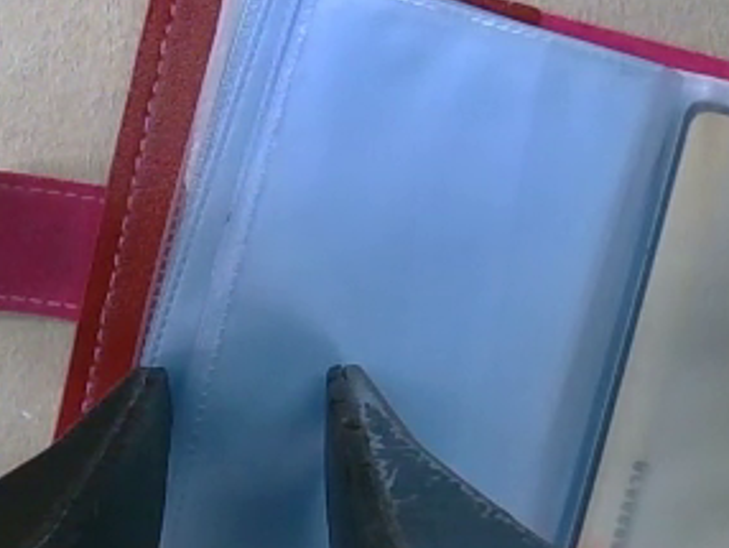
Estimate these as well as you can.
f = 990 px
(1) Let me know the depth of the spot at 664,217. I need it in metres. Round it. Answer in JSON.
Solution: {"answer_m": 0.16}
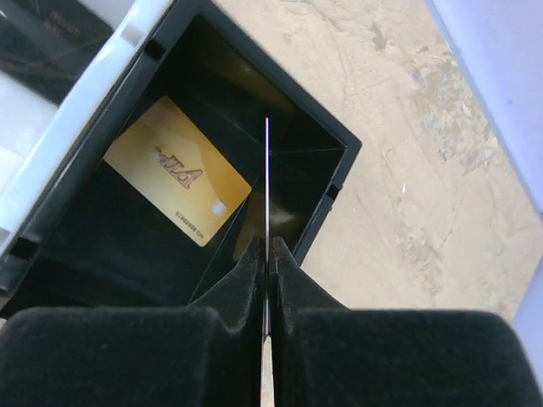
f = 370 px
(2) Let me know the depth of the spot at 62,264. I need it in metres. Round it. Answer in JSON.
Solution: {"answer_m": 0.20}
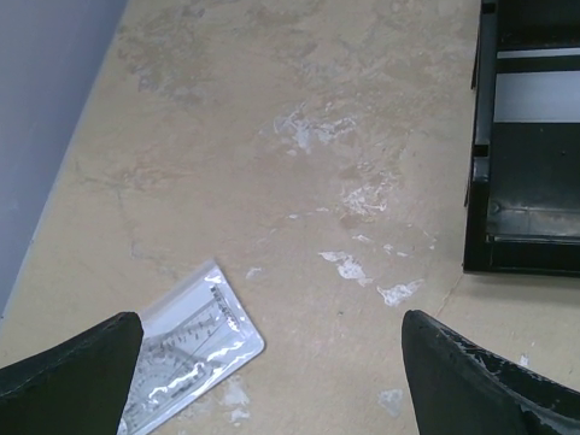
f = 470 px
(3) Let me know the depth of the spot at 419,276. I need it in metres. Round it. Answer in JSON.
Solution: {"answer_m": 0.31}
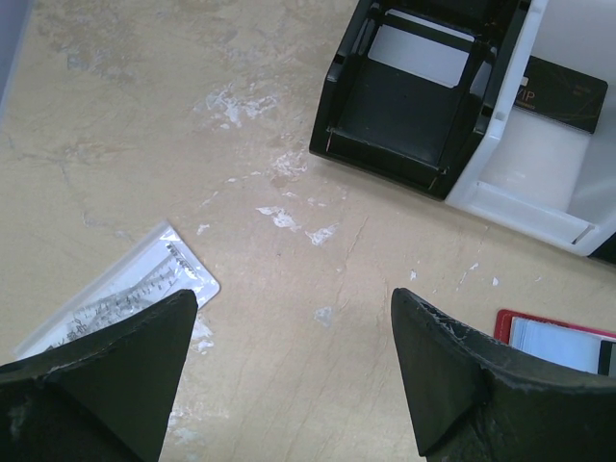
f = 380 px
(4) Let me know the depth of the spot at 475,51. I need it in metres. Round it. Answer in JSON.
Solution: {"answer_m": 0.34}
